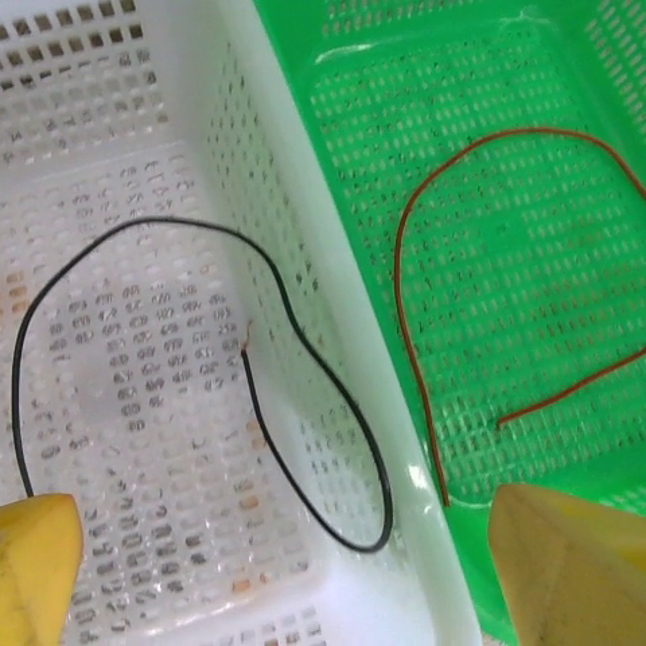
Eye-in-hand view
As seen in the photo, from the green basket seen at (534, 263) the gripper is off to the left.
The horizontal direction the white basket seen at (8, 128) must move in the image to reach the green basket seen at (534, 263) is right.
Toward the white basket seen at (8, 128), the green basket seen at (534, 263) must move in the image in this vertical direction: up.
